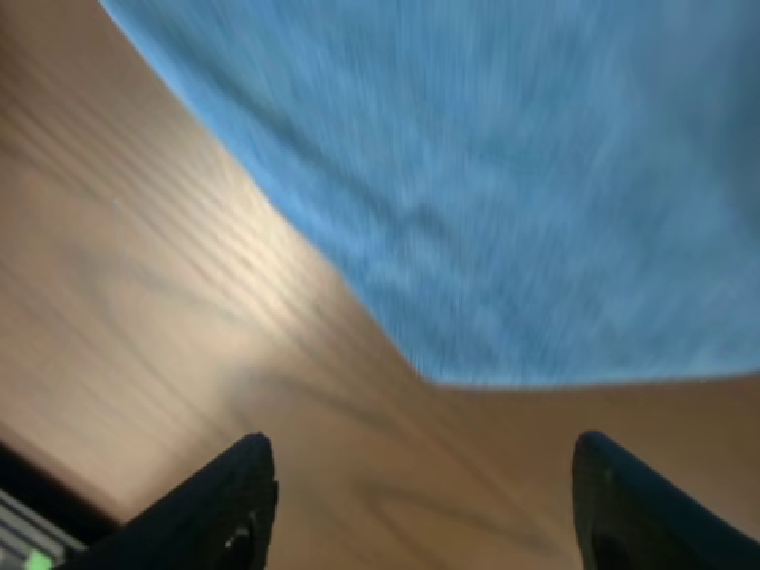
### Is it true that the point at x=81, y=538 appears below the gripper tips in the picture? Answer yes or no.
yes

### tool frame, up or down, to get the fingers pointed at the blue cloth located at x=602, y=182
up

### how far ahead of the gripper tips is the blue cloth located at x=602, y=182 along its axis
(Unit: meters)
0.124 meters

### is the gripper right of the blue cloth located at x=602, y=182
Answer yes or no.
no

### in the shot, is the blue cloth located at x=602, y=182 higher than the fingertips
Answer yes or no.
yes

